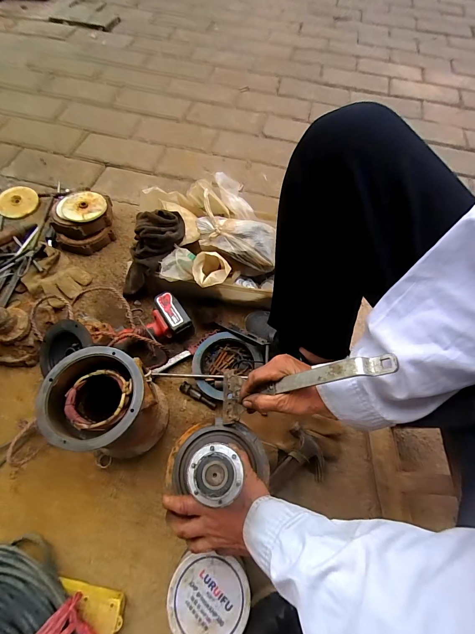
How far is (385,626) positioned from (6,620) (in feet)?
1.631

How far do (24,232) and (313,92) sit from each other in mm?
1205

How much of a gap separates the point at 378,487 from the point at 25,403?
727mm

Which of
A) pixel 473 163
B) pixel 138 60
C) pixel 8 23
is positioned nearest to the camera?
pixel 473 163

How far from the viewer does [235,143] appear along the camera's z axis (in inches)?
40.04

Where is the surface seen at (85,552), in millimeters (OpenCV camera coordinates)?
(-258, 400, 511)

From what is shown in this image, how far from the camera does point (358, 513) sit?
1.879ft

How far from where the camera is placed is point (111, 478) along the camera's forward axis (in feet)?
1.864

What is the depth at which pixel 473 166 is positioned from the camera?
1.049 meters

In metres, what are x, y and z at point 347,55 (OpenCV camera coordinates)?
(0.481, -1.146, 1.314)

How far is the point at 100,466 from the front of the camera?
0.563m

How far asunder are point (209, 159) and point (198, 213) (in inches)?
15.19

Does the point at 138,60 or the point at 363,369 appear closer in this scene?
the point at 363,369

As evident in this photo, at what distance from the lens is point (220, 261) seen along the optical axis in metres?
0.640

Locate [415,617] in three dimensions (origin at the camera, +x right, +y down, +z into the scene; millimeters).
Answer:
(122, 206, 206)

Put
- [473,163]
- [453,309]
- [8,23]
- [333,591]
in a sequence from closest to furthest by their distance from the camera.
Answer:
1. [333,591]
2. [453,309]
3. [473,163]
4. [8,23]

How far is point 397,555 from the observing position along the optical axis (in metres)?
0.251

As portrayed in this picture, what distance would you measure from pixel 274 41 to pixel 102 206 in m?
1.236

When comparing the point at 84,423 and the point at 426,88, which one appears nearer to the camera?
the point at 84,423

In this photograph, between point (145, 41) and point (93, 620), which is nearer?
point (93, 620)

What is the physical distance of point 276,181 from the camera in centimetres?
95.5

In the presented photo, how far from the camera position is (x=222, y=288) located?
0.660 m

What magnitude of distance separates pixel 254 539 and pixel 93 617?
349 mm
